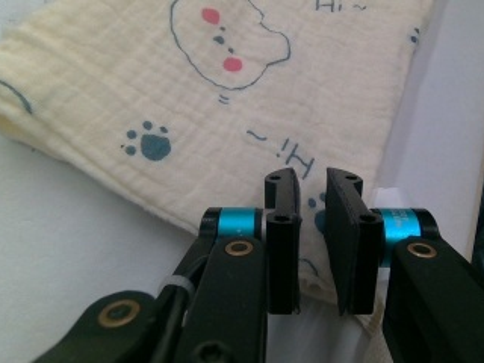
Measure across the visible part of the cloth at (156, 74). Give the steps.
True size: about 14.1 cm
Endpoints: (13, 27), (383, 151)
Size in the image = sqrt((383 - 13)^2 + (151 - 27)^2) = 390 px
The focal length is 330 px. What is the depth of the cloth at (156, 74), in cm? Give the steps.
Depth = focal length * true size / size in the image = 330 * 14.1 / 390 = 11.9 cm
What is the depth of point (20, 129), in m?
0.11
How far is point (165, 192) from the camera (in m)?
0.12
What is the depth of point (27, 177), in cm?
11.3
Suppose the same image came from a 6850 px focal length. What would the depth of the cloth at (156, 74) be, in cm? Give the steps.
Depth = focal length * true size / size in the image = 6850 * 14.1 / 390 = 247.7 cm
